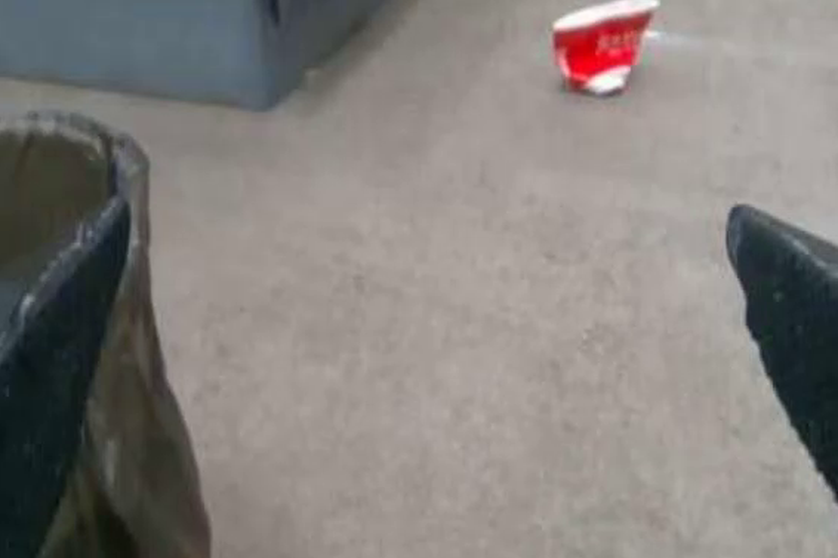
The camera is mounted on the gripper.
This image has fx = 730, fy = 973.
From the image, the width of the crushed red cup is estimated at twelve centimetres.
